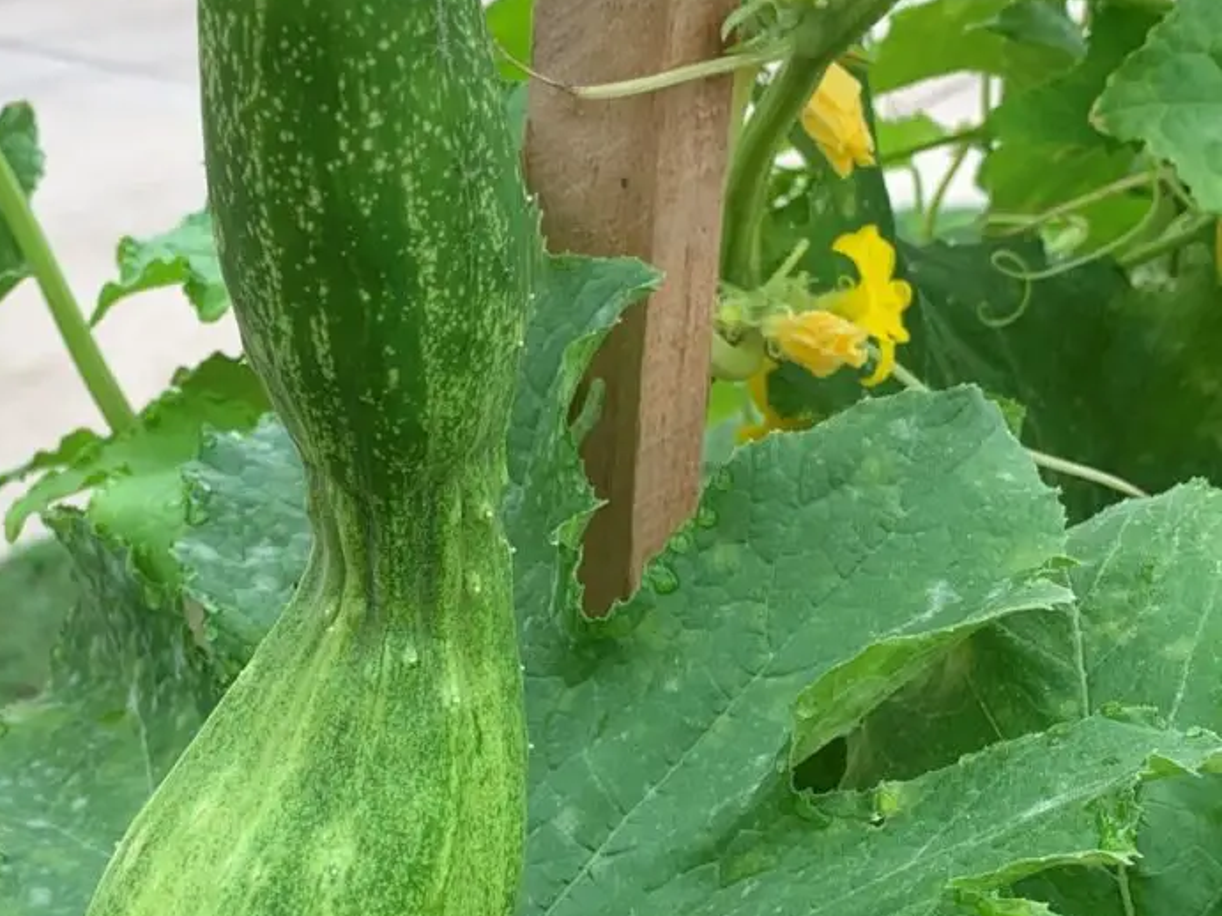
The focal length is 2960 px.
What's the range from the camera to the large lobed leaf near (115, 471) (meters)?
Looks like 0.699 m.
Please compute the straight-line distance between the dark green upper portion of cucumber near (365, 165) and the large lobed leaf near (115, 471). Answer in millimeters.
That's roughly 234 mm.
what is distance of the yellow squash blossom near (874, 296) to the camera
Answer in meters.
It's about 0.692 m away.
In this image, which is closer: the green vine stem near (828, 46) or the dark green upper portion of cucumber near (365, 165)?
The dark green upper portion of cucumber is closest.
